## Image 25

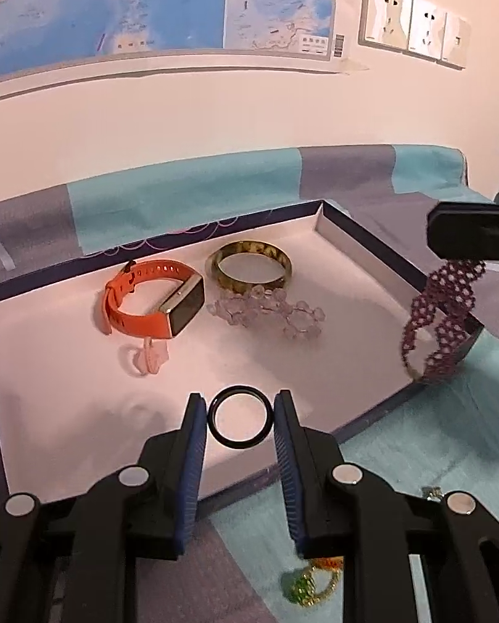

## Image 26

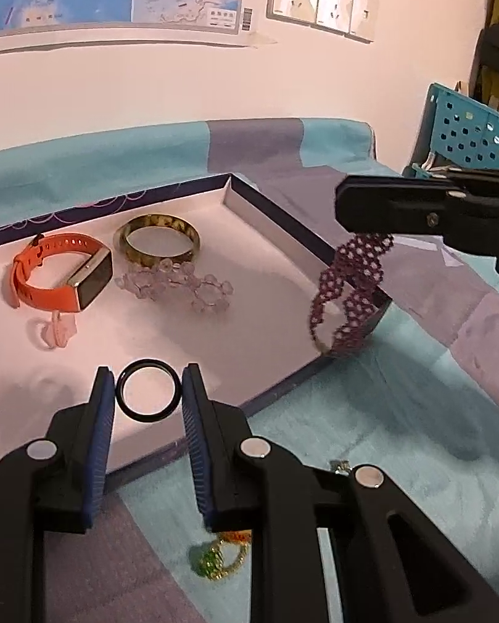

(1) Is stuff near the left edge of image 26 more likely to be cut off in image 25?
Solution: no
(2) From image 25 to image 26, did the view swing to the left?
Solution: no
